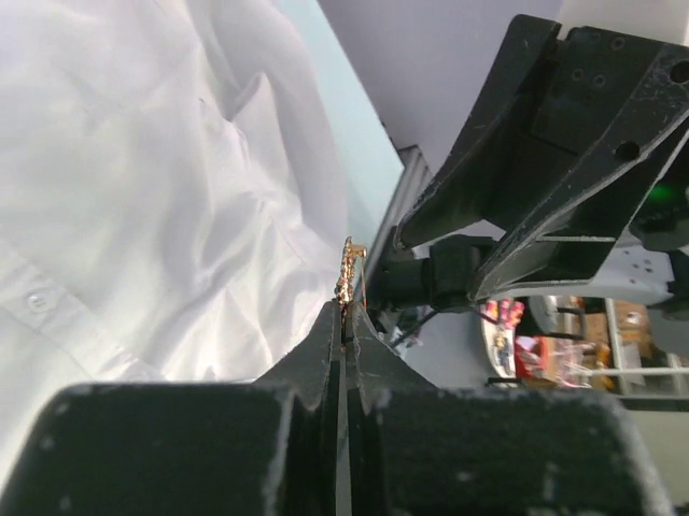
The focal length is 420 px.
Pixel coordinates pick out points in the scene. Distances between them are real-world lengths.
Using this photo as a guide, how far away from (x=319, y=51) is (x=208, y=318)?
40.5 cm

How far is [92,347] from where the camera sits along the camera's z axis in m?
0.257

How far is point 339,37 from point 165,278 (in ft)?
1.744

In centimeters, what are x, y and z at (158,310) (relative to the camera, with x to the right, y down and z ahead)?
(-13.6, 3.5, 29.9)

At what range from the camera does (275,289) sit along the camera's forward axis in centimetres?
39.7

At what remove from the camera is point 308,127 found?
1.322 feet

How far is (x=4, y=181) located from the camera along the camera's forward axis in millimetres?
237

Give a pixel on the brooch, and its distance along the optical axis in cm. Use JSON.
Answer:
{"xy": [349, 271], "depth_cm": 15.6}

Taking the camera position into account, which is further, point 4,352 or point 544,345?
point 544,345

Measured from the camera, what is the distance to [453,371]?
72.6 cm

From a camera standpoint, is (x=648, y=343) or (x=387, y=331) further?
(x=648, y=343)

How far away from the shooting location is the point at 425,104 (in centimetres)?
71.2

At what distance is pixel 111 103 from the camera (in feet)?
0.954

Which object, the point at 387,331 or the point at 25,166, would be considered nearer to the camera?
the point at 25,166

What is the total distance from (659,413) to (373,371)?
15.669 feet

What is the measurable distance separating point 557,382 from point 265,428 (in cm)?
420.6

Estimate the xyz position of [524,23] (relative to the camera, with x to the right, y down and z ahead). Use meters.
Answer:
(0.082, -0.111, 0.193)

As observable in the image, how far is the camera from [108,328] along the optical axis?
10.56 inches
